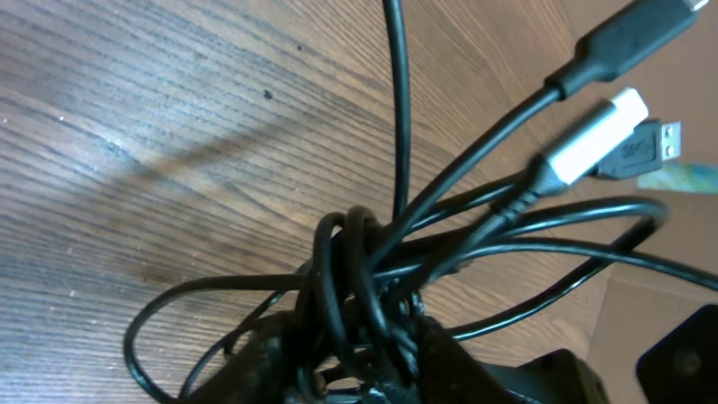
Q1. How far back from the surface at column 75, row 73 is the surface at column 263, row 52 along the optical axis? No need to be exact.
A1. 6 centimeters

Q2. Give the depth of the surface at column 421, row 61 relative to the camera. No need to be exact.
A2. 32 centimeters

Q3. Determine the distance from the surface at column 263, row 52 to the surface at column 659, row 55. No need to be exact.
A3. 55 centimeters

